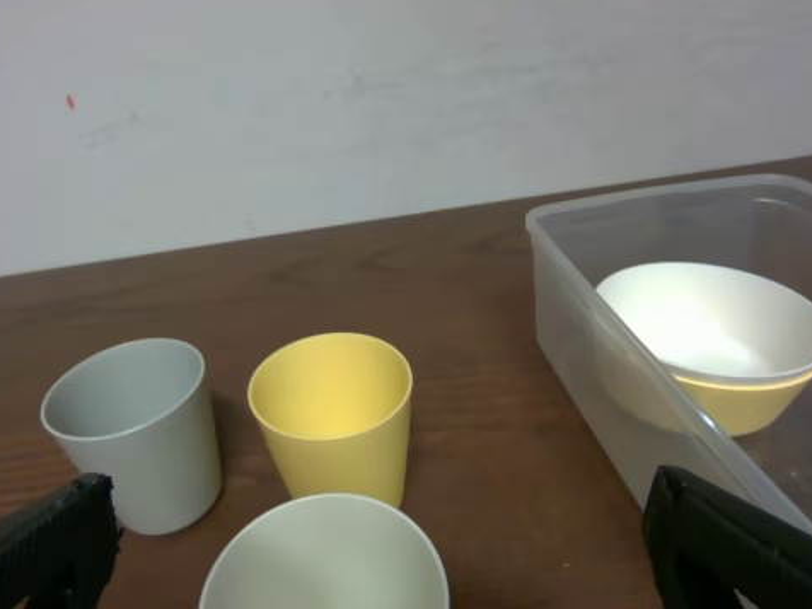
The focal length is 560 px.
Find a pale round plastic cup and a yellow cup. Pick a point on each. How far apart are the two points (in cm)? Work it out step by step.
Pale round plastic cup: pixel (123, 413), depth: about 30.5 cm
Yellow cup: pixel (328, 389), depth: about 30.0 cm
Difference in the image plane: about 11.5 cm
Depth difference = 30.5 - 30.0 = 0.5 cm
Total distance = sqrt(difference in the image plane^2 + depth difference^2) = sqrt(11.5^2 + 0.5^2) = 11.5 cm
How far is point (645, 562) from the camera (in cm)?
8.3
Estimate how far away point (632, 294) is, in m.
0.367
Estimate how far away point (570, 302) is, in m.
0.313
